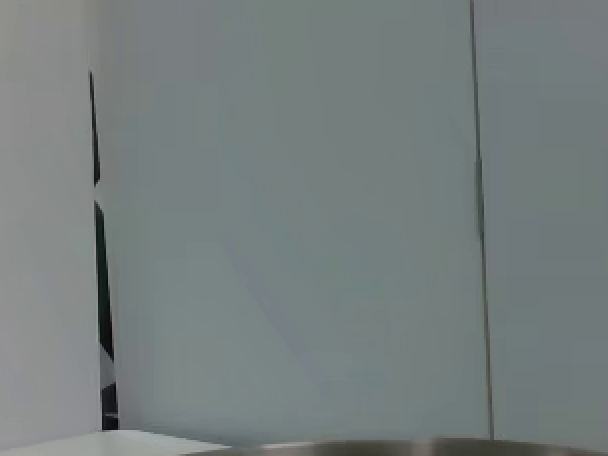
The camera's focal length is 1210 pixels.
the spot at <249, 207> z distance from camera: 36.3 inches.
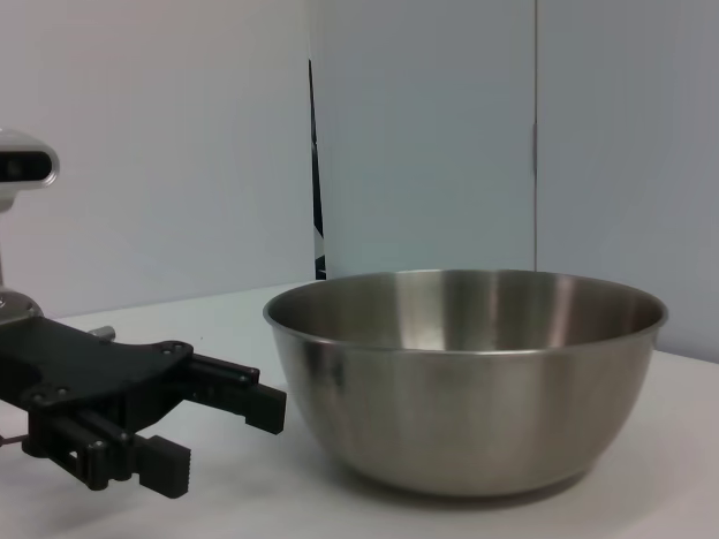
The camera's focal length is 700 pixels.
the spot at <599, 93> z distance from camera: 25.3 inches.
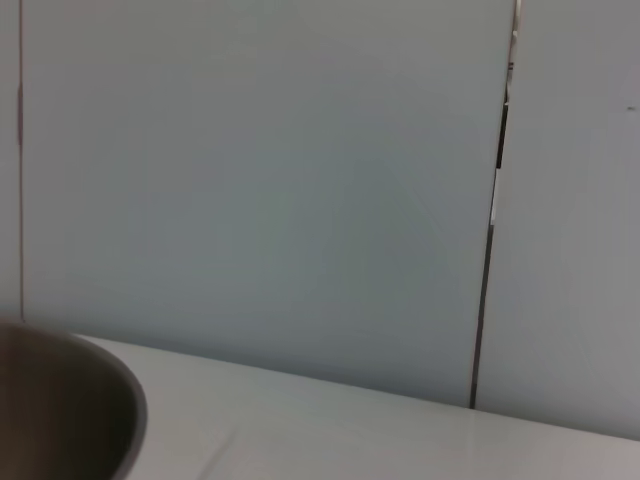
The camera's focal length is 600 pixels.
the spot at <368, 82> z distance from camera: 16.9 inches.
